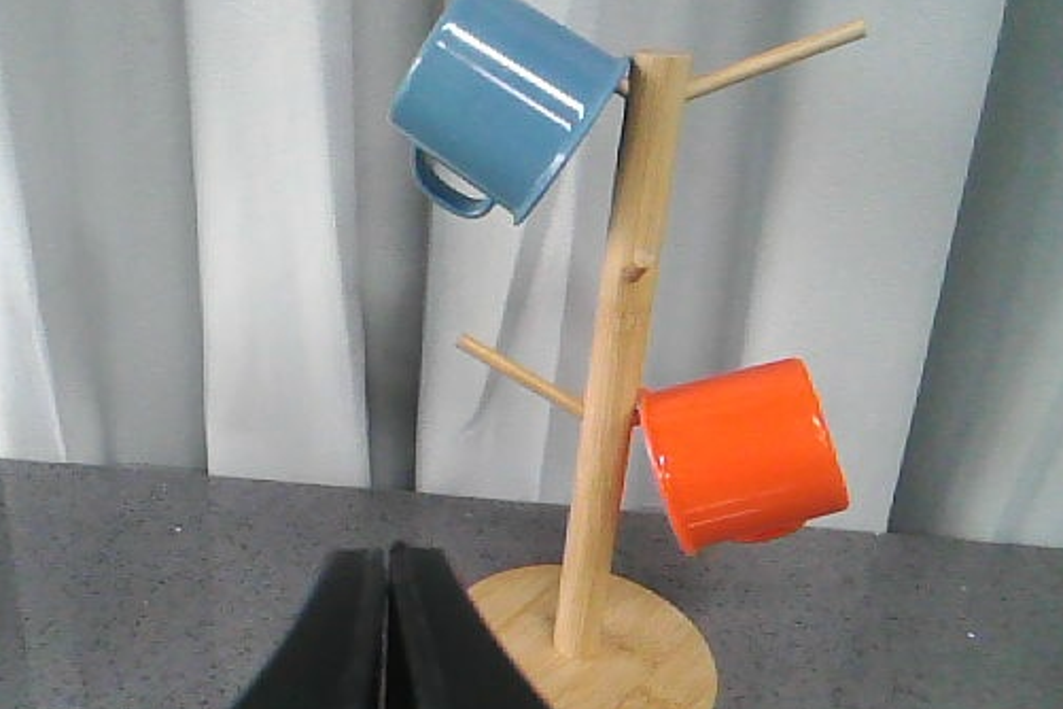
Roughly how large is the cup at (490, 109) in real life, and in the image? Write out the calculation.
Physical span ≈ 8.9 cm
Opposite edges: (433, 198), (550, 19)
Span in pixels = √((550 − 433)² + (198 − 19)²) = 214 px
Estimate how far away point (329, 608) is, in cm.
9.6
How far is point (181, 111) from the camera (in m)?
0.591
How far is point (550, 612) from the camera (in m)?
0.524
